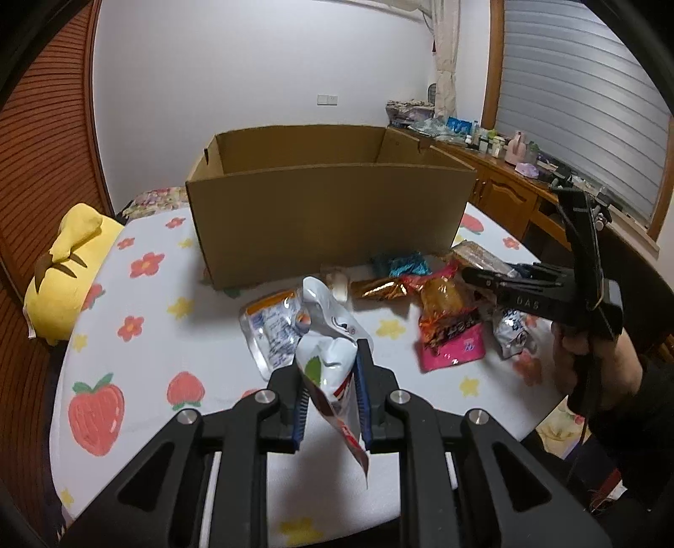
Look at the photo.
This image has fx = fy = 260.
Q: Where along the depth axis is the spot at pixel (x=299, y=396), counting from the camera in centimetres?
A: 8.2
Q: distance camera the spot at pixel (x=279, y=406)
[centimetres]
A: 7.3
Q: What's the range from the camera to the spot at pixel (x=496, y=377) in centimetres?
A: 19.1
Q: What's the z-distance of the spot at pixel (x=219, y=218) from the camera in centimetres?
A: 20.2
